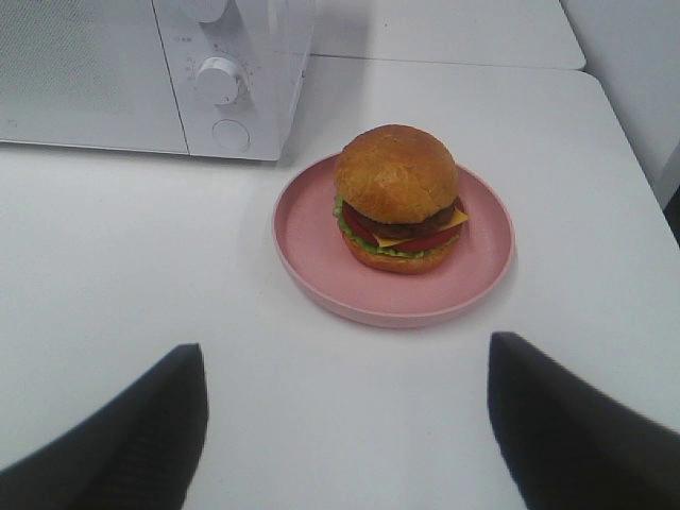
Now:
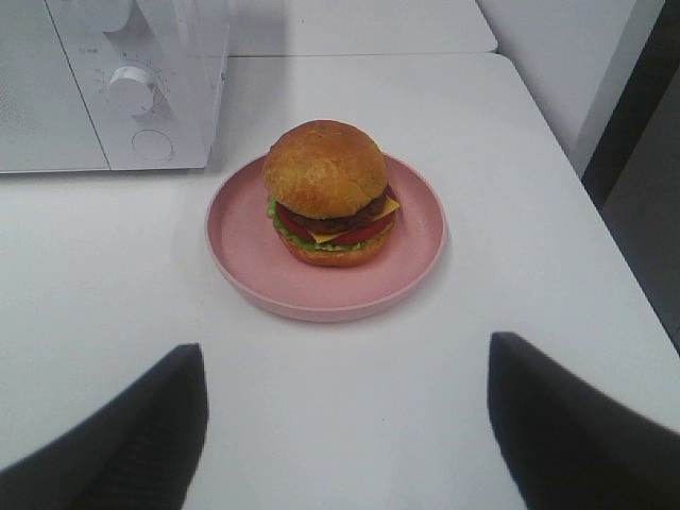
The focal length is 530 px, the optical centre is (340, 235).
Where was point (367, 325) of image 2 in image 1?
[422, 335]
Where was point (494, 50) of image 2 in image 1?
[581, 68]
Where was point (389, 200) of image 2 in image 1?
[457, 212]
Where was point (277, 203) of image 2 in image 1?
[345, 203]
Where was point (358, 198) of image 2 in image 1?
[427, 206]
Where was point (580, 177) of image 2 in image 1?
[663, 209]
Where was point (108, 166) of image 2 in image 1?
[188, 151]
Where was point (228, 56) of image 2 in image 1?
[310, 55]
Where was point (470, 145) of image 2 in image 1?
[546, 163]
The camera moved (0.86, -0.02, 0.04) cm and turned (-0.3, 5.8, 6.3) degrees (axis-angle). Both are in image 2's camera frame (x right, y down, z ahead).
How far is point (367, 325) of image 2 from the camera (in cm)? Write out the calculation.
In image 1: (422, 335)
Lens distortion: small
Corrected for the turn = (422, 335) rotated by (0.3, -5.8, -6.3) degrees = (378, 324)
Parallax in x = 378 − 367 = 11 px
Pixels from centre = 378 − 340 = 38 px
Depth = (focal length × move right − pixels from centre × move ahead) ÷ parallax = (530 × 0.86 − 38 × 0.04) ÷ 11 = (455.8 − 1.52) ÷ 11 = 454.28 ÷ 11 = 41.3 cm
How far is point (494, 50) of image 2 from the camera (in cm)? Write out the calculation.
In image 1: (581, 68)
Lens distortion: small
Corrected for the turn = (581, 68) rotated by (0.3, -5.8, -6.3) degrees = (500, 50)
Parallax in x = 500 − 494 = 6 px, too small to triangulate
Depth by eye ≈ 72.7 cm
